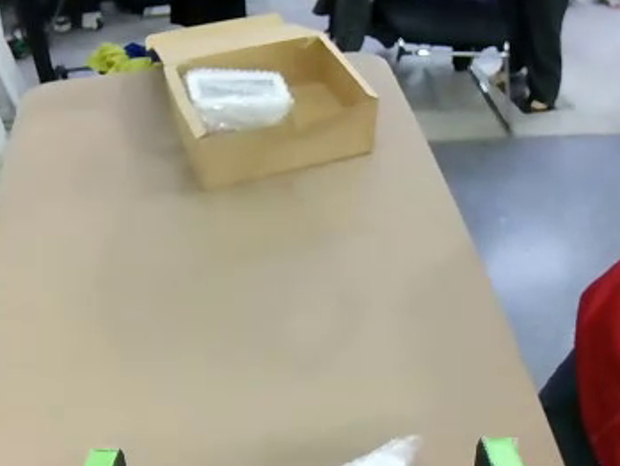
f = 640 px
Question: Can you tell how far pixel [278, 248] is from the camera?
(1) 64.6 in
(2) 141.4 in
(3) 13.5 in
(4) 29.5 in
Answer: 4

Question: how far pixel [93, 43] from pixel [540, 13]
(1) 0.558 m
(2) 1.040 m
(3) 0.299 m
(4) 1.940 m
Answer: 4

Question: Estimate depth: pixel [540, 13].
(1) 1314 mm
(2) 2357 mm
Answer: 2

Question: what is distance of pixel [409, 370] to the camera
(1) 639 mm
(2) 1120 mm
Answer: 1

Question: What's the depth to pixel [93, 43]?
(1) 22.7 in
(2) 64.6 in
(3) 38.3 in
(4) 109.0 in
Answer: 4

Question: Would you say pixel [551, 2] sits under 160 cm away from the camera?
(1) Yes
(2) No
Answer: 2

